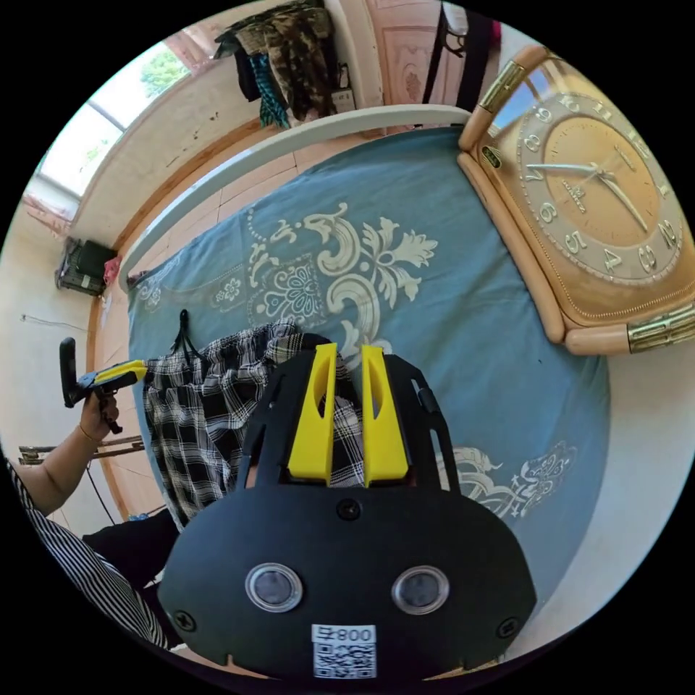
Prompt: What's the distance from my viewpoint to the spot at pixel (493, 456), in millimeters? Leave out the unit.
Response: 192

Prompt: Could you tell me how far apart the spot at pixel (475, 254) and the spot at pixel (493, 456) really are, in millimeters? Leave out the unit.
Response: 252

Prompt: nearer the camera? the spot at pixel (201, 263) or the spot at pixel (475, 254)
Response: spot at pixel (475, 254)

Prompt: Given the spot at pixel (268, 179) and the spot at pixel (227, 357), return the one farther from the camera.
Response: spot at pixel (268, 179)

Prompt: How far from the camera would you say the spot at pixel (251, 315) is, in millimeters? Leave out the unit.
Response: 266

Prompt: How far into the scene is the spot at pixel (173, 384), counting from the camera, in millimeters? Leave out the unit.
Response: 274

